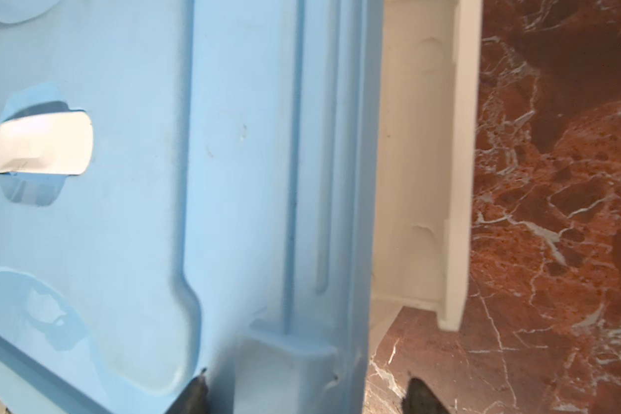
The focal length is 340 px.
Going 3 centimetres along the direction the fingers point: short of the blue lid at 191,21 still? Yes
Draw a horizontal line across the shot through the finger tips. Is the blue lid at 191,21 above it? Yes
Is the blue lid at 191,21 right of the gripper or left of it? left
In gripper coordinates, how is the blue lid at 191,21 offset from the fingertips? 3.3 centimetres to the left, 8.7 centimetres up, 5.4 centimetres forward
